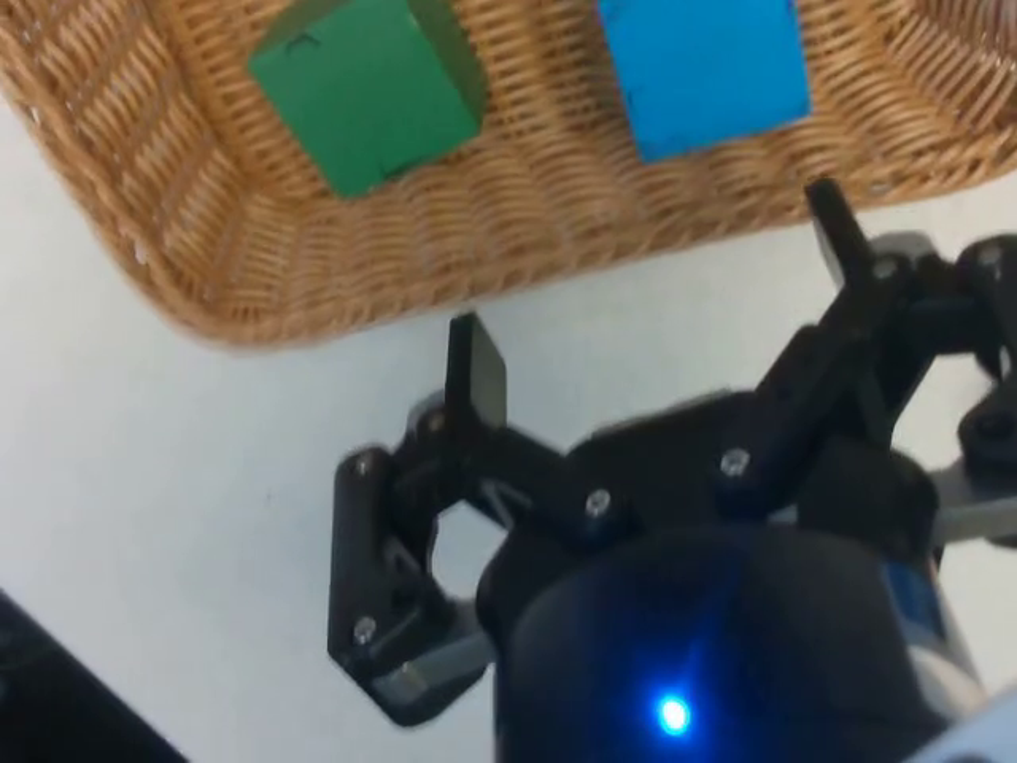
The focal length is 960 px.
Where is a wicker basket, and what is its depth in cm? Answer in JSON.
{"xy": [239, 240], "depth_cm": 34.4}
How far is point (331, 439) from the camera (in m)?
0.449
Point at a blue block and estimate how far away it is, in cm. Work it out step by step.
Location: (703, 65)
Edge pixels: (618, 82), (802, 47)
Size in the image = √((802 − 618)² + (82 − 47)²) = 187 px
Real size ≈ 3.5 cm
Distance = focal length × real size / size in the image = 960 × 3.5 / 187 = 18.0 cm
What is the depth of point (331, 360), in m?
0.421
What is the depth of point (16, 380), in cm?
43.6
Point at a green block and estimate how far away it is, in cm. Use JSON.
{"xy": [369, 86], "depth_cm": 27.9}
